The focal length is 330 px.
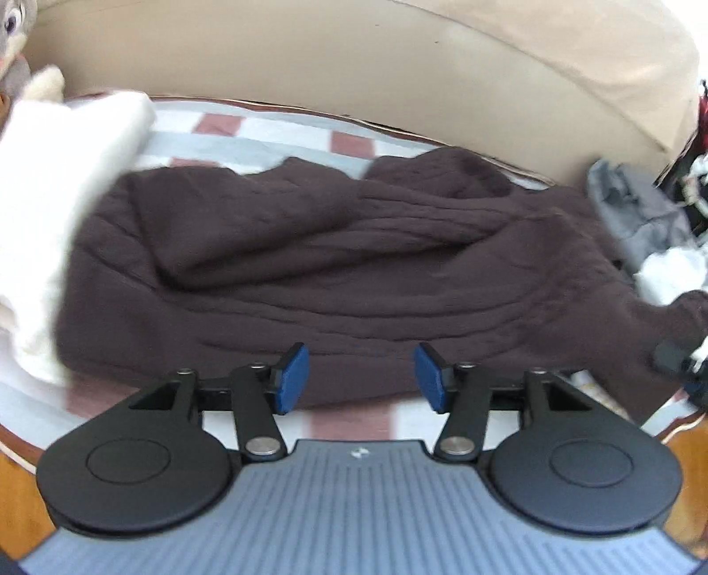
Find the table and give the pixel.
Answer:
[677,427]

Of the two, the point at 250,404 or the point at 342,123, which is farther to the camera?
the point at 342,123

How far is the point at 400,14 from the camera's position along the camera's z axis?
1.183ft

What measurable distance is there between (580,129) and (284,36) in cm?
57.6

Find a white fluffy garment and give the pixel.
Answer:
(58, 220)

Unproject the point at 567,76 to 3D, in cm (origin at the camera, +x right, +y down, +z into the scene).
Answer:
(37.4, -37.0, 41.4)

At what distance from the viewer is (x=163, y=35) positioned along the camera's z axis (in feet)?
1.094

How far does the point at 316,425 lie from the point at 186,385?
15.6 centimetres

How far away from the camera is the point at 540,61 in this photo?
1.314ft

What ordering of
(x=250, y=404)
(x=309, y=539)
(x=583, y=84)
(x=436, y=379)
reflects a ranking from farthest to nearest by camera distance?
(x=583, y=84) > (x=436, y=379) > (x=250, y=404) > (x=309, y=539)

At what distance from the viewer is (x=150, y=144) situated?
0.345 m

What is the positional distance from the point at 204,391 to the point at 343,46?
503mm

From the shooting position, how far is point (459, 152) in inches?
16.15

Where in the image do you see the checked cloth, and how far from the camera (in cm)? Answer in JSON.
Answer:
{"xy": [265, 132], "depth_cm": 43.9}

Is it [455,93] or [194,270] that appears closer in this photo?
[194,270]

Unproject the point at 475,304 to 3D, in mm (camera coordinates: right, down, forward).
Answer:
(112, 21, 306)

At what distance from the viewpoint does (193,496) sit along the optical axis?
4.4 cm

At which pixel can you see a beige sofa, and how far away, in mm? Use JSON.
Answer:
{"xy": [354, 66], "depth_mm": 435}

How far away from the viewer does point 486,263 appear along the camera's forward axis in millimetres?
340

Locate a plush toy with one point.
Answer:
(13, 26)

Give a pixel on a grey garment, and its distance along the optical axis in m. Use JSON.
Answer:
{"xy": [637, 212], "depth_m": 0.539}

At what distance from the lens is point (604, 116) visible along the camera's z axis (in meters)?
0.467

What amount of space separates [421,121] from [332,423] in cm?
50.0
